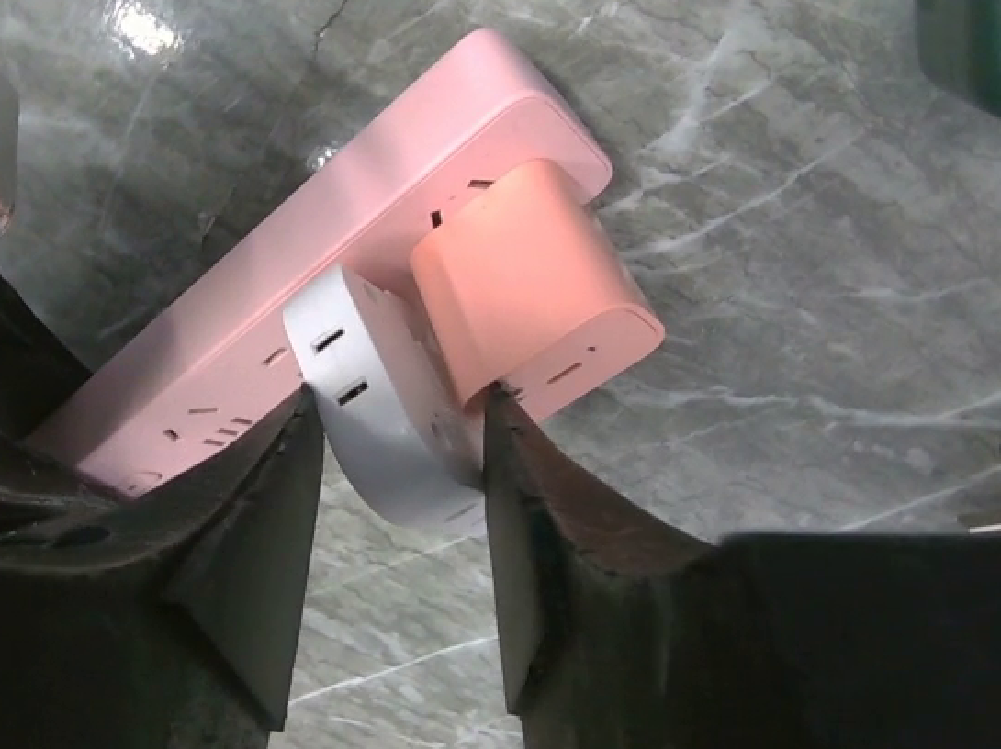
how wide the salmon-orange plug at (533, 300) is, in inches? 1.7 inches.
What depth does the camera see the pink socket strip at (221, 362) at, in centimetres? 18.1 centimetres.
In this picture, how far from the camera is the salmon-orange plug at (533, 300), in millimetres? 150 millimetres.
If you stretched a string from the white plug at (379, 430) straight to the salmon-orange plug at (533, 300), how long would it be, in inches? 1.7 inches.
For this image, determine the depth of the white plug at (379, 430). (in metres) 0.133 metres.
